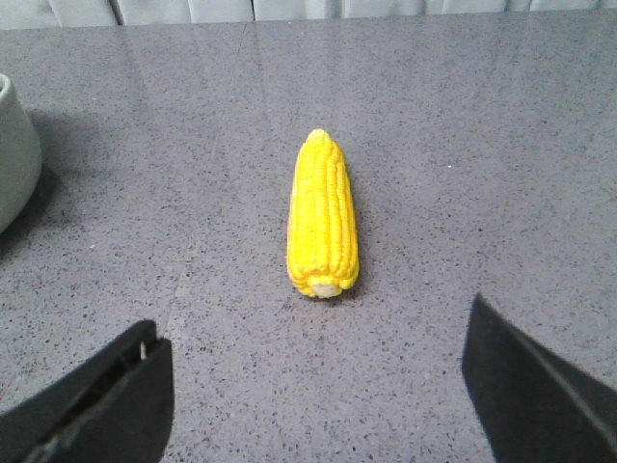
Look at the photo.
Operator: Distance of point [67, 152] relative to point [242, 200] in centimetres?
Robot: 20.0
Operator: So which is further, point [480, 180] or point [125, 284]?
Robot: point [480, 180]
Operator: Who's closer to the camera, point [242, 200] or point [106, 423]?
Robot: point [106, 423]
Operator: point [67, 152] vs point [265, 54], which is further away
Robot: point [265, 54]
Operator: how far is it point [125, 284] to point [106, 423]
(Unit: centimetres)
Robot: 29.9
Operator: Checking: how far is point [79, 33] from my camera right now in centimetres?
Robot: 68.1
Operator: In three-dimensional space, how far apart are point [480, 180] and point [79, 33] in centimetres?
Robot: 58.8
